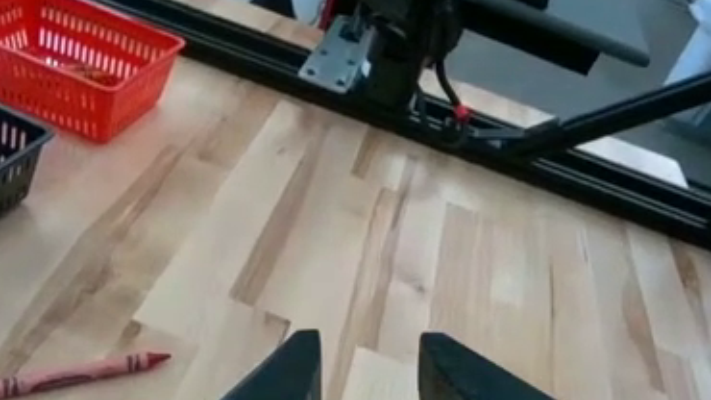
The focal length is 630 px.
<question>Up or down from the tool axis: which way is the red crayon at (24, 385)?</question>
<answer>Go down.</answer>
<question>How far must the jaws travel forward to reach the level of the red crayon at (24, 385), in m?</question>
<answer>About 0.170 metres.</answer>
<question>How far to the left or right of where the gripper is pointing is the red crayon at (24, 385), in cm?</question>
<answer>Around 15.7 centimetres to the left.</answer>
